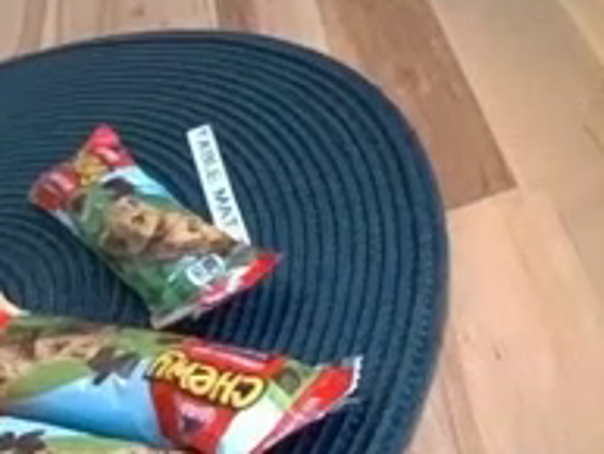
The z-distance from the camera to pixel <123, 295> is 0.335 meters.
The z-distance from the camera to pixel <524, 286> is 0.285 meters.
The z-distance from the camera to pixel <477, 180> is 0.326 meters.
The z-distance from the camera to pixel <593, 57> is 0.355 meters.
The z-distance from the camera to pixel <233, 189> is 0.362 meters.
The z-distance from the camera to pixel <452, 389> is 0.265 meters.
